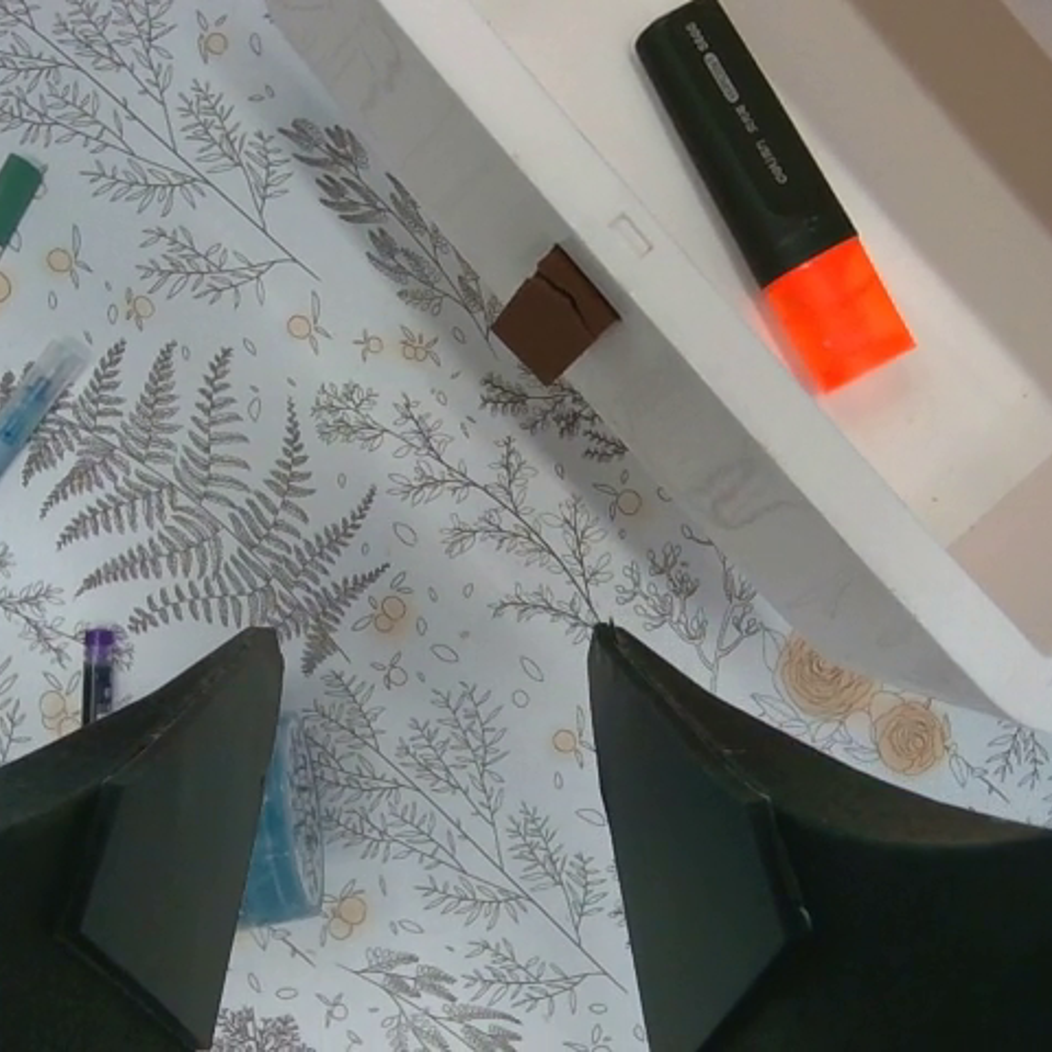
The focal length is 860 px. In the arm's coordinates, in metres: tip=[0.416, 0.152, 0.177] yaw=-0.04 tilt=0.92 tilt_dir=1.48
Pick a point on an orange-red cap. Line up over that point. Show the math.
Orange-red cap: at (831, 307)
Spot straight below the gripper: (410, 610)
Offset right in the image ≈ 0.103 m
Offset up in the image ≈ 0.080 m
Image right, in the arm's axes = (cos(yaw), sin(yaw)) = (cos(-0.04), sin(-0.04)) = (0.999, -0.040)
Image up, in the arm's axes = (-sin(yaw), cos(yaw)) = (0.040, 0.999)
Move = offset right * image right + offset up * image up = 0.103 * (0.999, -0.040) + 0.080 * (0.040, 0.999) = (0.106, 0.076) m
Target = tip + move = (0.416, 0.152) + (0.106, 0.076) = (0.522, 0.228) m
Length of the move = sqrt(0.106^2 + 0.076^2) = 0.130 m
Lined up already (within 0.02 m)? 0.130 >= 0.02, so no
